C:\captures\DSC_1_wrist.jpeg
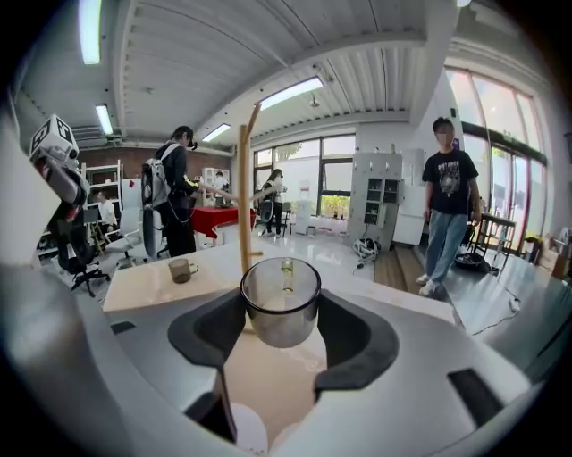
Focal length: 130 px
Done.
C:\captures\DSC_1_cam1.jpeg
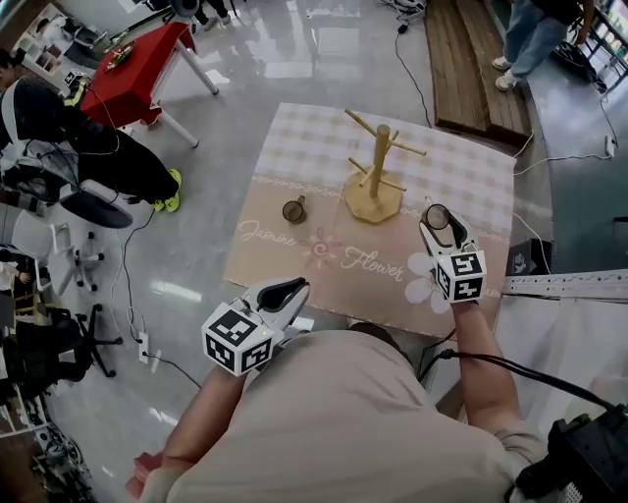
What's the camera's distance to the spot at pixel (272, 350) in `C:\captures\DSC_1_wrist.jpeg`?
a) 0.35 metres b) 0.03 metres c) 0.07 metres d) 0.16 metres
d)
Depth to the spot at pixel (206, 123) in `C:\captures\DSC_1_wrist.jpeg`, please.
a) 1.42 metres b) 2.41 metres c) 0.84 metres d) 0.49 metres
b)
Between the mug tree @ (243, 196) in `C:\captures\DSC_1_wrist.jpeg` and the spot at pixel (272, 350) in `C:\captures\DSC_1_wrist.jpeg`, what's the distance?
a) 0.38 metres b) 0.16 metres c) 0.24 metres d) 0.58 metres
c)
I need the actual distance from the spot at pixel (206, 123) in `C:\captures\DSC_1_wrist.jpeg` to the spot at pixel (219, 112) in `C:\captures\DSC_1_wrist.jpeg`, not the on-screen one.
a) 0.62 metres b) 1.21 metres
a)
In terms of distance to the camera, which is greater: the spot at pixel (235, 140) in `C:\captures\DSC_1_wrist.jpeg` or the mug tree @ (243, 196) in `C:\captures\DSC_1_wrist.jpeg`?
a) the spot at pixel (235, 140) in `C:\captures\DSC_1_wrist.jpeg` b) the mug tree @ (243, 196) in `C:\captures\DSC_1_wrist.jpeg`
a)
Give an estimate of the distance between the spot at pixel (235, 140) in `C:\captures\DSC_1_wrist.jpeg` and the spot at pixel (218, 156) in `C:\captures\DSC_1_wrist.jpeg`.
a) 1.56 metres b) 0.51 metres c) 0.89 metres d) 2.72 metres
c)
